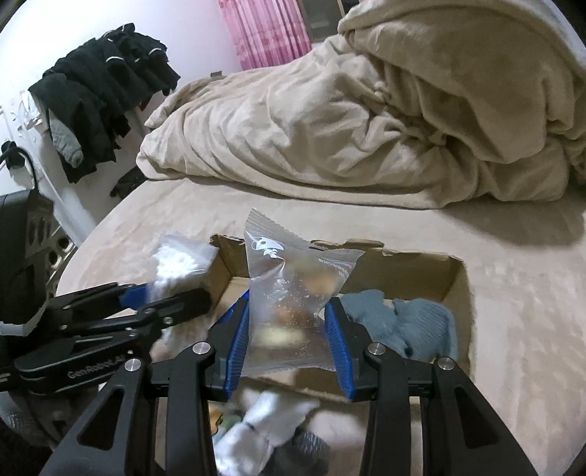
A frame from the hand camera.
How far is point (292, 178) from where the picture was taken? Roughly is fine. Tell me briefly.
Measured from the camera, point (292, 178) is 0.39 metres away.
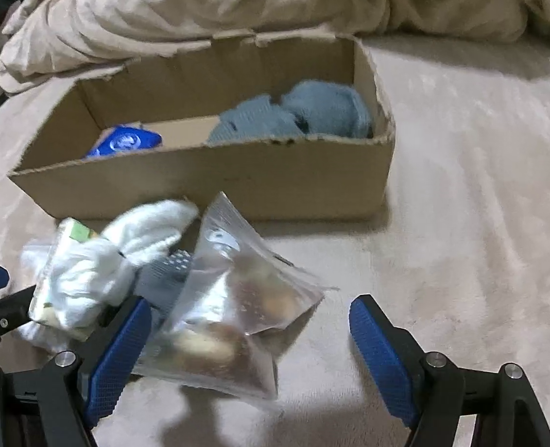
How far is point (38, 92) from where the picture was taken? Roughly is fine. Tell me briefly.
Measured from the camera, point (38, 92) is 0.45 metres away.
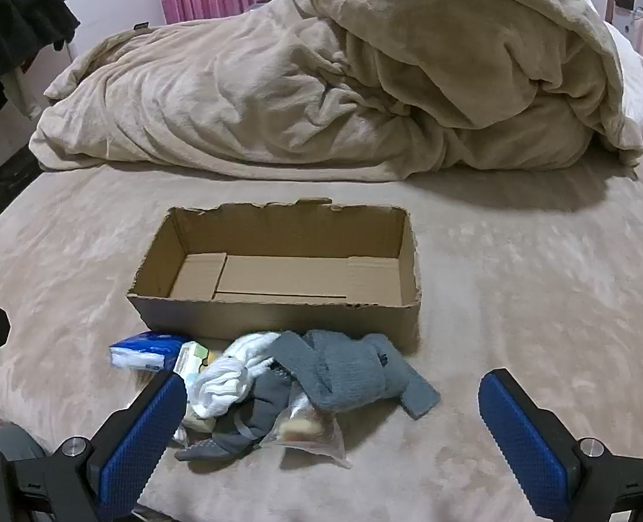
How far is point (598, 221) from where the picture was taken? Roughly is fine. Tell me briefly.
Measured from the camera, point (598, 221) is 0.41 metres away.
